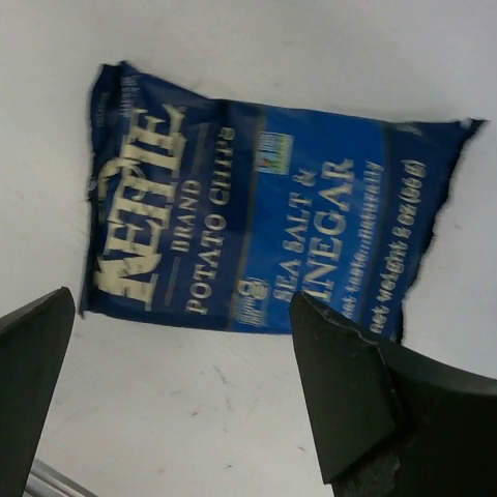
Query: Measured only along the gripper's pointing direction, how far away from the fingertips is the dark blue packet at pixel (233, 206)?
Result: Roughly 8.1 cm ahead of the tips.
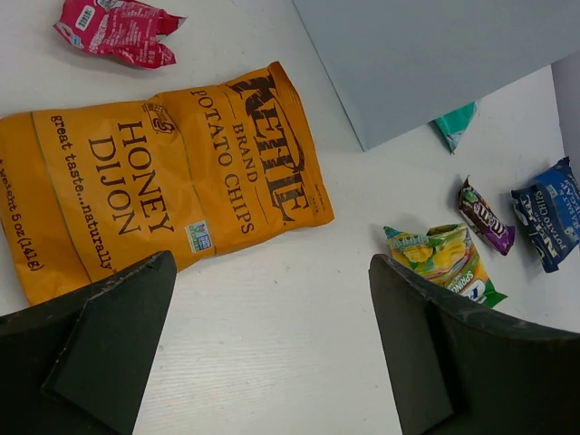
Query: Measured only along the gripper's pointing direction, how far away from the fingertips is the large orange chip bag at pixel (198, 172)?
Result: Roughly 13.9 cm ahead of the tips.
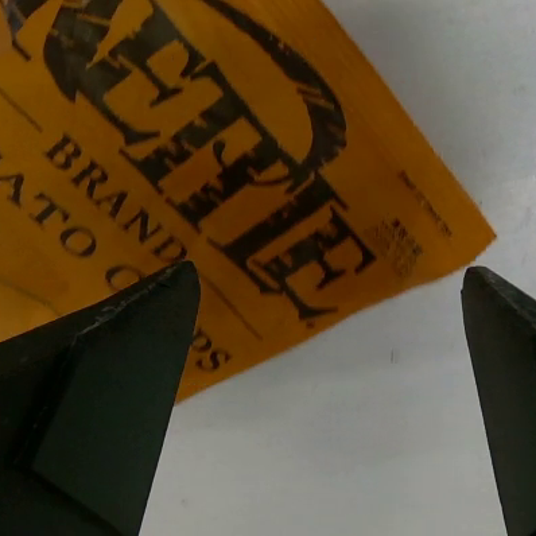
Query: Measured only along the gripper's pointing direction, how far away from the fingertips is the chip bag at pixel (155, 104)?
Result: Roughly 4.4 cm ahead of the tips.
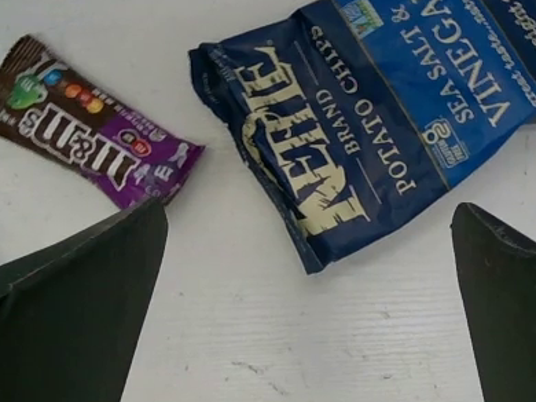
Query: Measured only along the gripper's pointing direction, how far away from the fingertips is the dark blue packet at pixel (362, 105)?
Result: Roughly 12.7 cm ahead of the tips.
